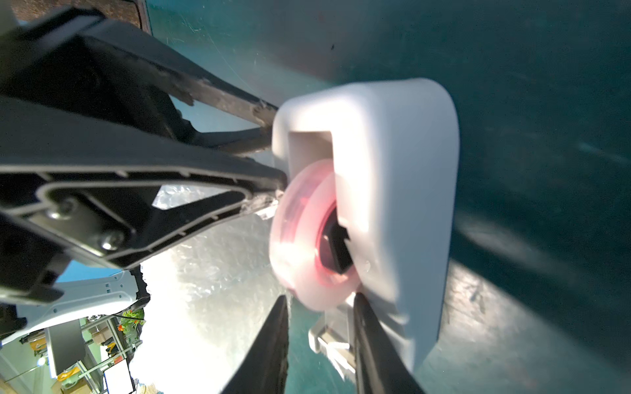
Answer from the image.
In the camera image, which side of the bubble wrap at (213,286) is the hand on: right or left?
Right.

left or right: which way does the bubble wrap at (213,286) go to reach the pink tape roll?
Right.

With respect to the bubble wrap at (213,286), where is the pink tape roll in depth from the camera: closer or farther?
Closer.

